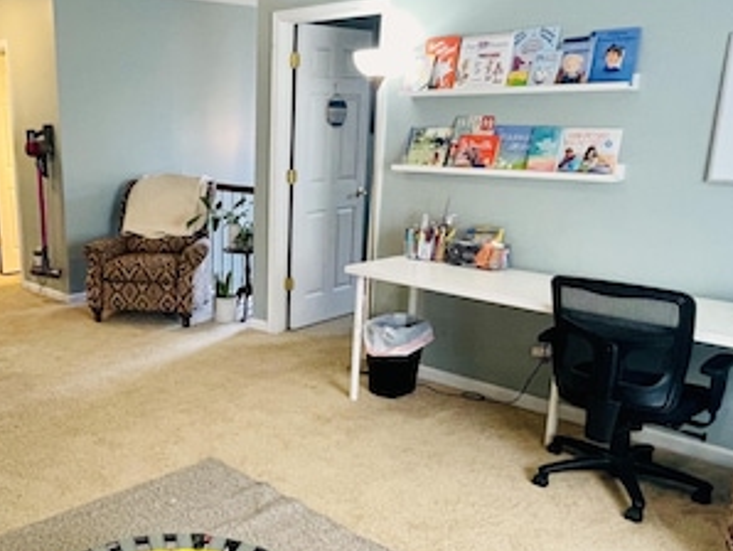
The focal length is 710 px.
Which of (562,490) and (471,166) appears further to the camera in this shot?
(471,166)

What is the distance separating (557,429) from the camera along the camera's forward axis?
3.71m

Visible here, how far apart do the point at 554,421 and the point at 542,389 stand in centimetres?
52

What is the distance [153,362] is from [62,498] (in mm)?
1656

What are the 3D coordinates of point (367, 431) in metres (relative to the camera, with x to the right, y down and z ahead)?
(-0.02, 0.75, 3.47)

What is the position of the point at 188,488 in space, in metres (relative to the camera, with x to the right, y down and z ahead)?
(-0.71, 0.85, 2.73)

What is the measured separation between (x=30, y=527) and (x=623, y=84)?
9.97 ft

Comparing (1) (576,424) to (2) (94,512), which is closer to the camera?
(2) (94,512)

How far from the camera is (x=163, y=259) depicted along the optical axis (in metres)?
4.91

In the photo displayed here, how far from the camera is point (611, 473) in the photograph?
3.12 metres

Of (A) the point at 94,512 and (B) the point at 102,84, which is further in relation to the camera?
(B) the point at 102,84

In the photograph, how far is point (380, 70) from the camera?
404 centimetres

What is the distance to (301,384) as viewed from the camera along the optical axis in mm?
4006

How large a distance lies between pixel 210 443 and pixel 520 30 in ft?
8.06

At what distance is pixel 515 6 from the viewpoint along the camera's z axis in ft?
12.3

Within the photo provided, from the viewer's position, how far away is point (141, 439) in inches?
124

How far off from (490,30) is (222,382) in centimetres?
228

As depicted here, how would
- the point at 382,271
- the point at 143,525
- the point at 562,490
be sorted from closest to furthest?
the point at 143,525 → the point at 562,490 → the point at 382,271

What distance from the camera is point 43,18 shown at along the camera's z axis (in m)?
5.05

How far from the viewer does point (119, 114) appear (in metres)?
5.47

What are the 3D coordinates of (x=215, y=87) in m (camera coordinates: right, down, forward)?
(-1.36, -1.66, 6.27)

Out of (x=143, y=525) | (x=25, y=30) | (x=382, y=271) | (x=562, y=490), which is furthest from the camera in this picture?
(x=25, y=30)

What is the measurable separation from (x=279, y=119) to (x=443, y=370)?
6.26 ft
